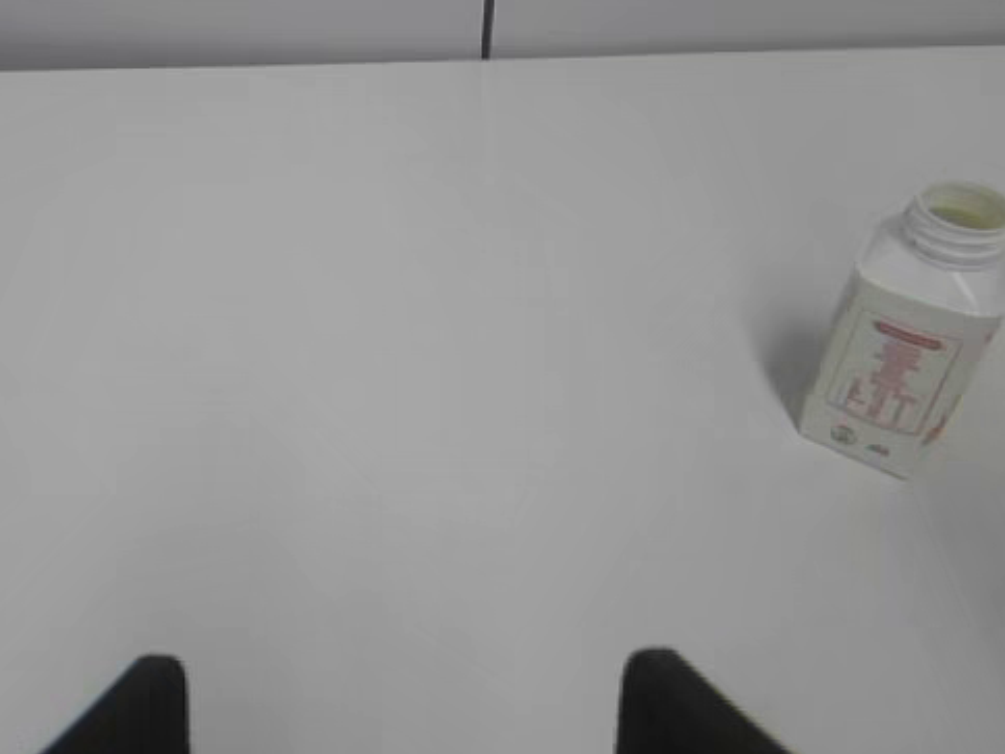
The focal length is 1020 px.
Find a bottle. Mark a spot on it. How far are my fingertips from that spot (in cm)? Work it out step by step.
Where the fingertips would meet: pixel (405, 729), depth ≈ 12.0 cm
Bottle: pixel (933, 283), depth ≈ 37.8 cm
Ahead = object depth − fingertip depth = 37.8 − 12.0 = 25.8 cm
Right of the fingertips ≈ 19.9 cm
Down from the fingertips ≈ -8.8 cm
Distance = √(ahead² + right² + down²) = √(25.8² + 19.9² + (-8.8)²) = 33.8 cm
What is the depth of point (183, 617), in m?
0.389
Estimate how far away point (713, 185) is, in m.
0.575
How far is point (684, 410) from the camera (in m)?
0.461
